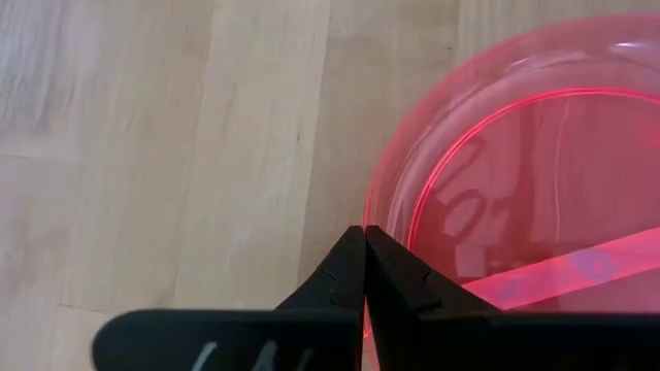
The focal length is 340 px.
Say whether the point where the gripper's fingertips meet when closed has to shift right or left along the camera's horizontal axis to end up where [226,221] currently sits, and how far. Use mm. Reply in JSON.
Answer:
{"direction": "left", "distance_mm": 51}

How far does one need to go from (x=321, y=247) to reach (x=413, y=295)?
6.3cm

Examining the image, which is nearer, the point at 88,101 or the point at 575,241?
the point at 575,241

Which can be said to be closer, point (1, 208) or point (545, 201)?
point (545, 201)

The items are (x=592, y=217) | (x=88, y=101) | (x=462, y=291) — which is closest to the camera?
(x=462, y=291)

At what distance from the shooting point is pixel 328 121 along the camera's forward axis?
125 mm

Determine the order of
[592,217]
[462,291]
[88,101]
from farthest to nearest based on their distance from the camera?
[88,101], [592,217], [462,291]

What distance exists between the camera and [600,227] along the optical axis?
0.372ft

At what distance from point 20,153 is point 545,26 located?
21.0 centimetres

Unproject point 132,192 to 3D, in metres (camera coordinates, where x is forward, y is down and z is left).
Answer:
(0.131, 0.001, 0.079)

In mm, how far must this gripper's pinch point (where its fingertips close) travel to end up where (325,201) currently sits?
24

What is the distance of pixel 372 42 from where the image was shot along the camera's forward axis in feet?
0.408

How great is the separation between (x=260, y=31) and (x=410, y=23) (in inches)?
2.25

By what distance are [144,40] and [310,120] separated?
7.6cm

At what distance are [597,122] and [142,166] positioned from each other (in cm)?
16.9

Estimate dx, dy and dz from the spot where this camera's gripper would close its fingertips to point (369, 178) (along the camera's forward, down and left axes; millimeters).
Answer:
(13, -23, -3)

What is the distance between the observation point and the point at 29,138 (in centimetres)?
13.6

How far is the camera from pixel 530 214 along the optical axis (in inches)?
4.57

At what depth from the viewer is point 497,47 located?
11.9 cm

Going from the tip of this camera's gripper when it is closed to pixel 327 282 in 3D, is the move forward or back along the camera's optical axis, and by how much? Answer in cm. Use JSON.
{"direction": "back", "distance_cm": 4.2}

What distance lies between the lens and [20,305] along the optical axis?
134 millimetres

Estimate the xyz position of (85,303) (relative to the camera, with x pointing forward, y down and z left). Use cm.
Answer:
(13.1, 4.5, 9.8)

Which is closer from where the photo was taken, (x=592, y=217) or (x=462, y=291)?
(x=462, y=291)

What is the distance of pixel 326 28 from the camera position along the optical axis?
0.126 m

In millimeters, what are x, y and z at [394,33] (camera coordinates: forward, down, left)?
(124, -58, -23)

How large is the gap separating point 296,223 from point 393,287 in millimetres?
60

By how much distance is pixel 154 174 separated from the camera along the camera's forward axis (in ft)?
0.428
